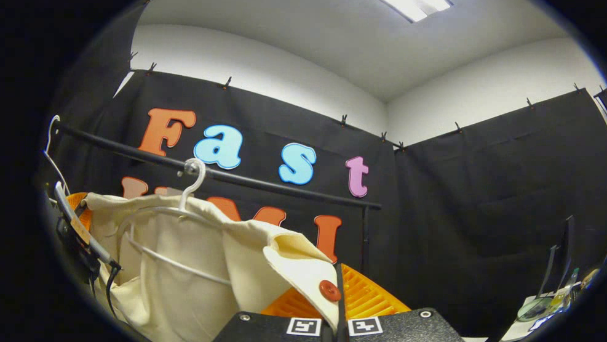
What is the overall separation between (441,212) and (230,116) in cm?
141.2

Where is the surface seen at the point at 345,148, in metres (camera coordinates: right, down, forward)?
(0.264, -0.161, 1.225)

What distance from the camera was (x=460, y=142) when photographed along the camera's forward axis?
1.047m

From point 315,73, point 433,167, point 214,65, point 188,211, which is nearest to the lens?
point 188,211

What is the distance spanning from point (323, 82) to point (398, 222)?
6.619 feet

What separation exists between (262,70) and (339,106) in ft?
3.422

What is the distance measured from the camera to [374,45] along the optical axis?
1.813 m

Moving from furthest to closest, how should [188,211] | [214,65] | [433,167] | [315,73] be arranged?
[315,73] > [214,65] > [433,167] > [188,211]

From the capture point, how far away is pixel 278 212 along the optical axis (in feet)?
2.996

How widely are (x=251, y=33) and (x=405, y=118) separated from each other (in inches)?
93.17

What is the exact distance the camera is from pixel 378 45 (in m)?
1.801

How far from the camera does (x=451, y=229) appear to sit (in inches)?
35.19

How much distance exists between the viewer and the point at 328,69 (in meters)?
2.350

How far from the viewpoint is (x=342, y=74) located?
239.1cm

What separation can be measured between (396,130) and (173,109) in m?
2.377

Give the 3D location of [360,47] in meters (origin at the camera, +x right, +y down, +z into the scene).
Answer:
(0.622, -1.730, 1.892)

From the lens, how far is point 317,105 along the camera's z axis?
210.0 centimetres

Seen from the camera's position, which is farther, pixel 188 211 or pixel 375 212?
pixel 375 212

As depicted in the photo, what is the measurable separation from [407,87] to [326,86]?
117.4 cm

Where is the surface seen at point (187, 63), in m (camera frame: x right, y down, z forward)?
(-1.156, -1.145, 1.359)

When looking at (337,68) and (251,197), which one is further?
(337,68)

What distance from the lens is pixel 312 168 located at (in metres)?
1.073

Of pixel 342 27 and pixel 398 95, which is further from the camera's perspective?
pixel 398 95
